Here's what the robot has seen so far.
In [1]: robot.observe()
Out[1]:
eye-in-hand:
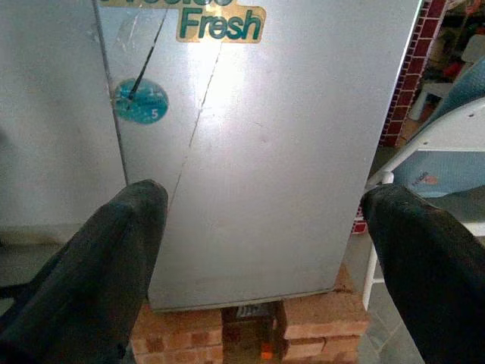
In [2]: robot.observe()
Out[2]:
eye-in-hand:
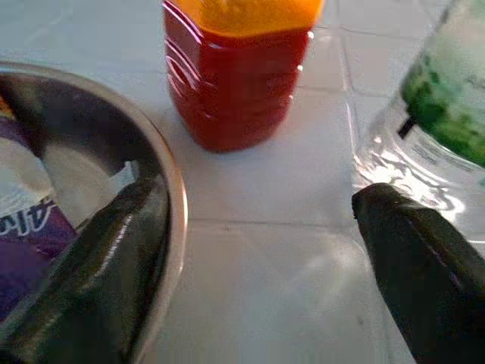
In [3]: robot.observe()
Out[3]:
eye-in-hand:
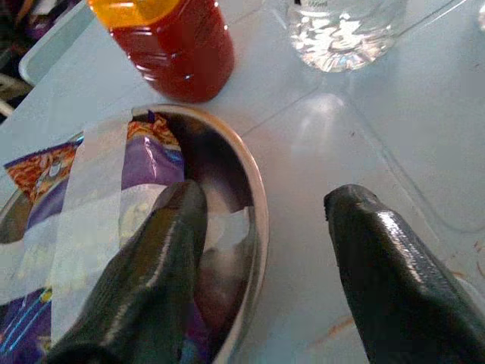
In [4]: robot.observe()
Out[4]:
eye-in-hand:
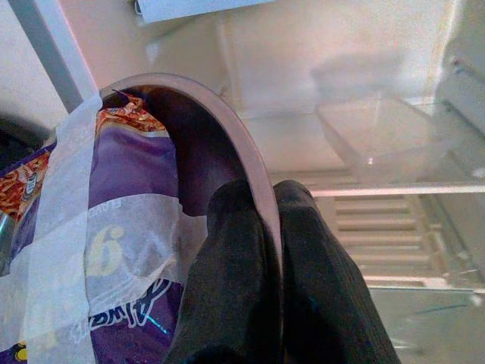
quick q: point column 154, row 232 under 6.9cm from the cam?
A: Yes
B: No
B
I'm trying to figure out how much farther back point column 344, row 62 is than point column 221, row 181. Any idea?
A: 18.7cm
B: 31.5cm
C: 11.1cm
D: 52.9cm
B
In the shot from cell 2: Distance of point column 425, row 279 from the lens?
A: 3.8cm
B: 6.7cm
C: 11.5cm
B
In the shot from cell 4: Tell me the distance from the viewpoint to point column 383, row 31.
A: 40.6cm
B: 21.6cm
A
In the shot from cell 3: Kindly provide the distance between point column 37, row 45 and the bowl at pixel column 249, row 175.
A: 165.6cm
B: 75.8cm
B
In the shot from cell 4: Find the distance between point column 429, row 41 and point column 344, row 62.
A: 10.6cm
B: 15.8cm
A
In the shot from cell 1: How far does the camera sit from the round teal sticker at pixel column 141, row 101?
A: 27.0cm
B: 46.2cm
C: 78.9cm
B
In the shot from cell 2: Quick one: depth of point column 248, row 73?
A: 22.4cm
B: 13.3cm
B
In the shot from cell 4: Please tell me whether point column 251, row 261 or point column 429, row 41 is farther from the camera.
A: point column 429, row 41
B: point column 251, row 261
A
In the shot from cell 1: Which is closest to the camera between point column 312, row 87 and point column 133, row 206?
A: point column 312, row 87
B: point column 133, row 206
B
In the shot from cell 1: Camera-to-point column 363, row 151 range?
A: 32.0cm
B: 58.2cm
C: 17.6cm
B
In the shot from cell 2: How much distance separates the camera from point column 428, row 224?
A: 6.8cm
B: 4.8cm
A
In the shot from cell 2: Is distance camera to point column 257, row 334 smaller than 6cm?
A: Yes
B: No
B
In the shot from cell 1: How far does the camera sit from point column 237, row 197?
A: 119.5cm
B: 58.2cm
B
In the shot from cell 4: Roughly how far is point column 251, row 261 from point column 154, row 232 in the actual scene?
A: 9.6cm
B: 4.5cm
B
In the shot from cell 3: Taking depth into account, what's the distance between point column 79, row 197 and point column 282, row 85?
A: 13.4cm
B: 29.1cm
A
